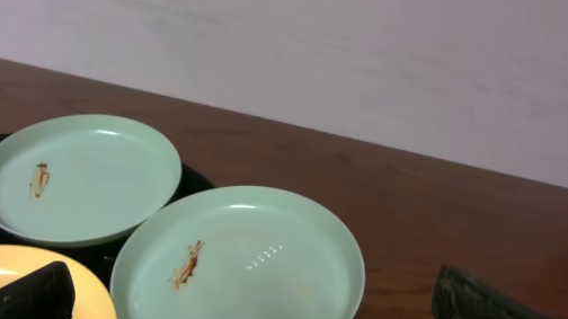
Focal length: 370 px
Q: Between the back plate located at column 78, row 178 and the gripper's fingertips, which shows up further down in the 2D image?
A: the gripper's fingertips
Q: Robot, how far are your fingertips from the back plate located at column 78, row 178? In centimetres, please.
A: about 31.5cm
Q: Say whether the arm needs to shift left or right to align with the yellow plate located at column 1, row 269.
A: left
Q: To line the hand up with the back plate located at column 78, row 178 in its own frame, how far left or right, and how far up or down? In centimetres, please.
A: left by 17.0cm / down by 9.3cm
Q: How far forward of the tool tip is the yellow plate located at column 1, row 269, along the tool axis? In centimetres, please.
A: about 12.7cm
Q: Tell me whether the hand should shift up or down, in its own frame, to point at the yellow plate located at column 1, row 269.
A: down
